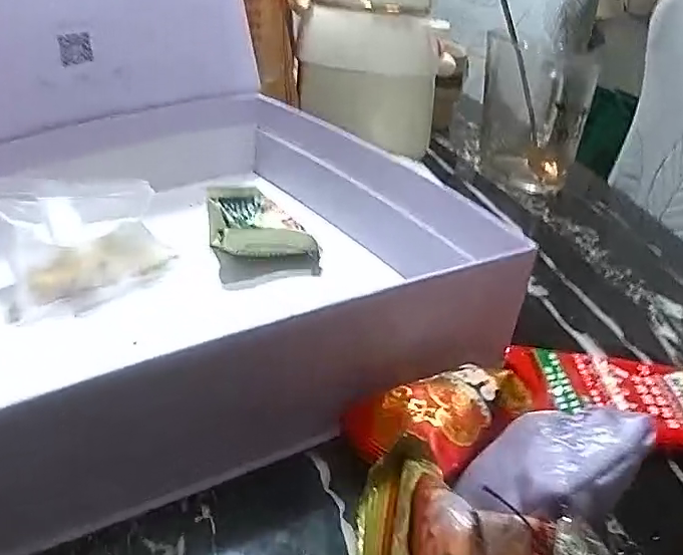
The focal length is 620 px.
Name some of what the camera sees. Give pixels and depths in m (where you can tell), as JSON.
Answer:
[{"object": "green packet", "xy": [263, 234], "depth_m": 0.291}, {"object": "clear bag", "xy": [70, 250]}, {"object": "lilac box", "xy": [208, 389], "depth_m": 0.168}]

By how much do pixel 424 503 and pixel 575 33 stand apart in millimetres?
604

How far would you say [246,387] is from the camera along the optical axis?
0.177m

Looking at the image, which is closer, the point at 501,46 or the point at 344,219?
the point at 344,219

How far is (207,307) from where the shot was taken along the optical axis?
0.886 ft

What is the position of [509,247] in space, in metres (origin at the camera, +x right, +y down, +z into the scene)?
(0.069, -0.014, 0.247)

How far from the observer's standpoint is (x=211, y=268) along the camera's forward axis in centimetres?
29.9

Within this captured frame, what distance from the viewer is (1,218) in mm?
252

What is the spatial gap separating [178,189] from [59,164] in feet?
0.252

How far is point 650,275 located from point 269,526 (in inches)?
12.27

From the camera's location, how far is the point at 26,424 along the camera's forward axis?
13.6 centimetres

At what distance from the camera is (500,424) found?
19.3 cm

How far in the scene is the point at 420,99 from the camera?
41.2cm

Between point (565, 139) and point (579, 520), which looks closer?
point (579, 520)

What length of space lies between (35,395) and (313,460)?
0.334 feet

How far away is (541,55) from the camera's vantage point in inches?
15.77

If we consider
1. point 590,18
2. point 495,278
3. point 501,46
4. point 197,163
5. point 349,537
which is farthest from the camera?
point 590,18

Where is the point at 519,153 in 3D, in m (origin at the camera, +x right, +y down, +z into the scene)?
(0.134, -0.096, 0.443)
